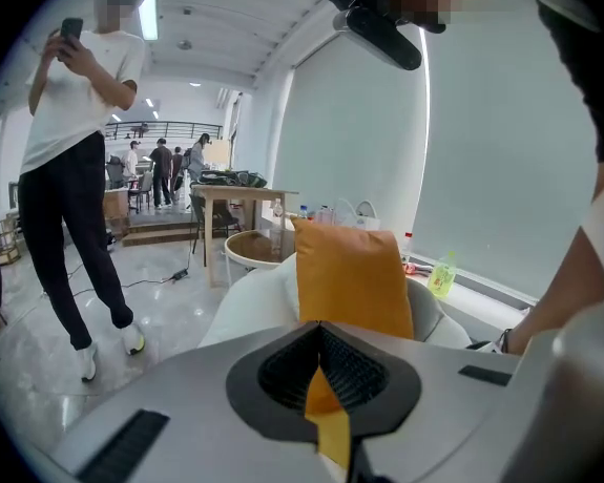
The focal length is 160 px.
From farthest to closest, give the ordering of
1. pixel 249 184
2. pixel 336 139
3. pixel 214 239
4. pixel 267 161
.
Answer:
pixel 214 239
pixel 267 161
pixel 249 184
pixel 336 139

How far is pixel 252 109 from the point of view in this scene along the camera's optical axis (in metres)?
2.25

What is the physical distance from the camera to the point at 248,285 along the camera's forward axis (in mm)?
391

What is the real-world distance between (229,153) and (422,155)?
4919 mm

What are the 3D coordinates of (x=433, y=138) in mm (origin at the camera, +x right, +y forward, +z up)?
(652, 566, 531)

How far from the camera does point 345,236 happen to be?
0.43 meters

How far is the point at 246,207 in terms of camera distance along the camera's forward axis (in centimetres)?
218.6

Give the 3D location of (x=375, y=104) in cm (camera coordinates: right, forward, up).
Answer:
(47.3, 80.3, 92.8)

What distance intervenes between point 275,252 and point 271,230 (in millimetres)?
169

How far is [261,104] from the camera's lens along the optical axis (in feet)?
6.39

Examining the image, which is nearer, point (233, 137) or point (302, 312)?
point (302, 312)

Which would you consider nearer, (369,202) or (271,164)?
(369,202)

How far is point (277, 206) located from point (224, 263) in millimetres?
911

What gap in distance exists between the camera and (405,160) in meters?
0.74

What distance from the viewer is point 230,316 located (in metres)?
0.32

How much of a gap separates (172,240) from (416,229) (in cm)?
269.0

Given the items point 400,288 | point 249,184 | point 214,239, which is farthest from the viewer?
point 214,239

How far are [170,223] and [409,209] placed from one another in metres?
2.94

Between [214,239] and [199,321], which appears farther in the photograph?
[214,239]

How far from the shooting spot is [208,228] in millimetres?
1019

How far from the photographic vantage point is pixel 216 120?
17.771ft

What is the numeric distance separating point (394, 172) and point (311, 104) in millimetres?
1177

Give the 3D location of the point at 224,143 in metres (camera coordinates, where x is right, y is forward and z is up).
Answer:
(-2.270, 3.964, 2.802)
